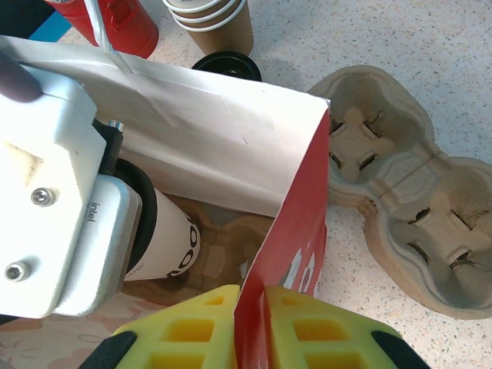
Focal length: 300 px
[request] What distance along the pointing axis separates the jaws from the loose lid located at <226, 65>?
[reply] 307 millimeters
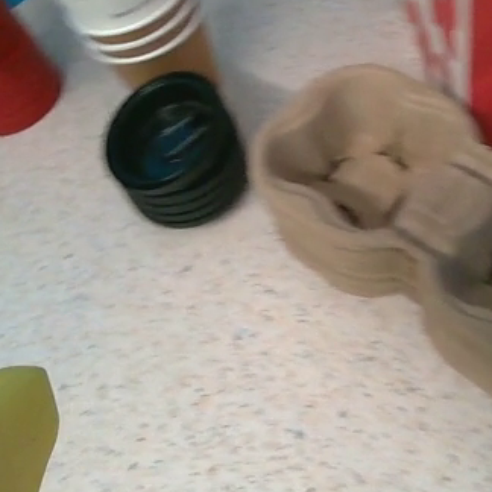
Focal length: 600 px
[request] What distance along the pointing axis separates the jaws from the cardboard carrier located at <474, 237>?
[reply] 171 millimeters
